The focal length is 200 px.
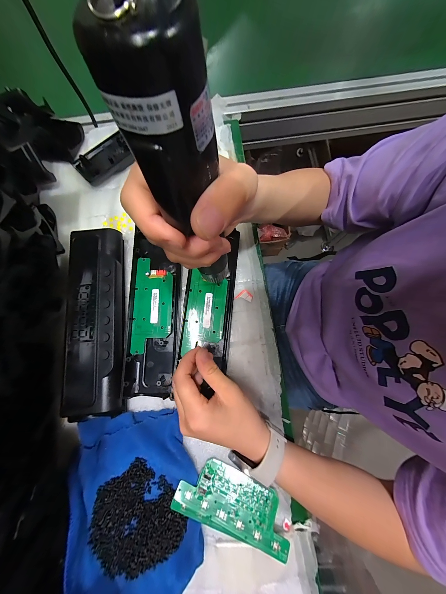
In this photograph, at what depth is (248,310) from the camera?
297mm

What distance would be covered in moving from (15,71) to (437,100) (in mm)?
1161

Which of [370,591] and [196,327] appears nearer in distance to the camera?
[196,327]

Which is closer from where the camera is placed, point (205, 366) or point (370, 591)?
point (205, 366)

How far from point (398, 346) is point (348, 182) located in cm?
20.2

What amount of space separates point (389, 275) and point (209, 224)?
0.217 m

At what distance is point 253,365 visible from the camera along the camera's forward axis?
0.923 feet

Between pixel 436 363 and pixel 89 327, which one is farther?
pixel 89 327

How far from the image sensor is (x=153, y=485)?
0.818ft

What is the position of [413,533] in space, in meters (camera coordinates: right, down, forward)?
(0.199, 0.247, 0.209)

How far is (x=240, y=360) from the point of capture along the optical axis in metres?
0.281

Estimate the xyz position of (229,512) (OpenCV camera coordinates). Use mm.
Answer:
(7, 254, 235)

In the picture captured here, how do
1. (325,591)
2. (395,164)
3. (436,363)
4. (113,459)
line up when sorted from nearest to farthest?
(436,363) < (395,164) < (113,459) < (325,591)

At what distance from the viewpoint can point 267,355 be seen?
0.940 feet

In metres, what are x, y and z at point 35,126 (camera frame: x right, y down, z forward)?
(-0.268, -0.244, 0.287)

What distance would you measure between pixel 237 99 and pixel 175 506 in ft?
2.097

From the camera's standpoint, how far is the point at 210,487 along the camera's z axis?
24.5 cm

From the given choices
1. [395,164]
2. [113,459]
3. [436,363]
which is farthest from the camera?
[113,459]

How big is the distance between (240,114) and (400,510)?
61.2 cm

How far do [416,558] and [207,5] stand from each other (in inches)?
53.00

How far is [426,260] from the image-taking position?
18.5 cm

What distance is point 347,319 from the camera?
0.277 meters

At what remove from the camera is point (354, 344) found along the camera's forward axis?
0.272 metres
